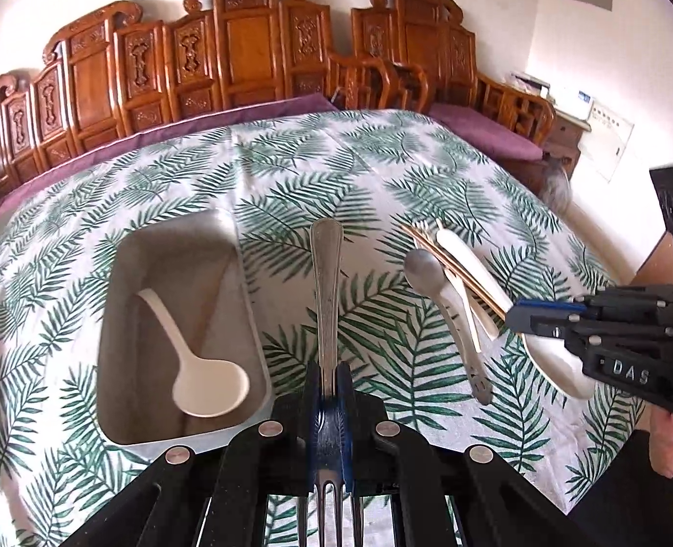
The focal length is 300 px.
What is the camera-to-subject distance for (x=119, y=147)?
85.1 centimetres

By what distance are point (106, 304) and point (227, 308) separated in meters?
0.111

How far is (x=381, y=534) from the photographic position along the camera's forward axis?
0.456 ft

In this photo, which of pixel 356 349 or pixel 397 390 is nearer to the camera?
pixel 397 390

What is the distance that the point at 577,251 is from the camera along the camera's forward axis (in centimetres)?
36.4

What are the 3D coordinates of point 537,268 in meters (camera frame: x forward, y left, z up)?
(0.326, -0.259, 0.012)

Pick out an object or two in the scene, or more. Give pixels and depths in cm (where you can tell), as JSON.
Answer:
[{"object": "leaf-print tabletop", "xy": [377, 168], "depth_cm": 45.7}, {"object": "metal fork", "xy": [326, 305]}, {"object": "grey tray", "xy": [251, 325], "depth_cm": 23.5}]

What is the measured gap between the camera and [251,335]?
242 millimetres

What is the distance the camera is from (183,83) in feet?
3.088

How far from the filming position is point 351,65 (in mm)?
877

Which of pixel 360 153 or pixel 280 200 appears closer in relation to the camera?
pixel 280 200

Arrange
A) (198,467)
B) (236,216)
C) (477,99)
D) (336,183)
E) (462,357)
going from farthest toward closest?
(477,99) → (336,183) → (236,216) → (462,357) → (198,467)

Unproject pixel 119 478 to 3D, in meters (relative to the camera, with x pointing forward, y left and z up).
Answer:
(0.142, 0.165, -0.151)

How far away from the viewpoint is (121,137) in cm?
95.3

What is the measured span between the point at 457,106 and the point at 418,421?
1512 millimetres

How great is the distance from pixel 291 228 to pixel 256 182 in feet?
0.411

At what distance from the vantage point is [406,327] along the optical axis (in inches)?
10.10

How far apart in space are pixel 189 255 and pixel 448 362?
0.895 feet
